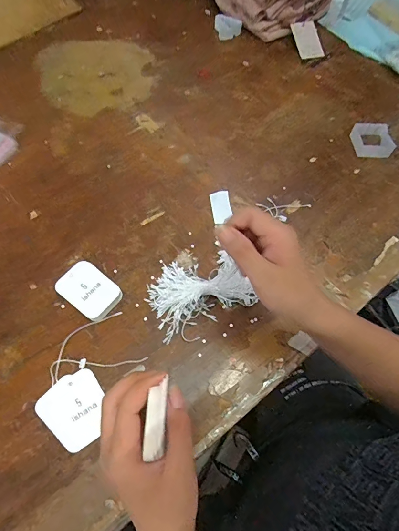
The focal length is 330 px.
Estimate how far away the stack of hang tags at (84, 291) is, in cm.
41.0
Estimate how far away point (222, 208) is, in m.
0.483
